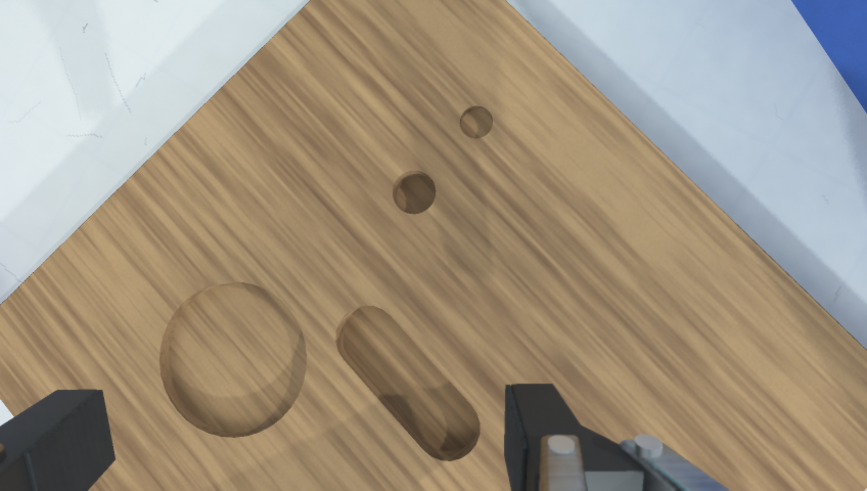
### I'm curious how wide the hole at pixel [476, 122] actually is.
approximately 1 cm

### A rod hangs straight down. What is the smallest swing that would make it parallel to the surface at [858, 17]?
approximately 0 deg

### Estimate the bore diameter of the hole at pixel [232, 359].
approximately 4 cm

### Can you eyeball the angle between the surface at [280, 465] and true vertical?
approximately 90 deg

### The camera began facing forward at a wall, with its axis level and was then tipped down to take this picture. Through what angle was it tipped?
approximately 83 deg

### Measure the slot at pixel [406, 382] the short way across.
approximately 2 cm

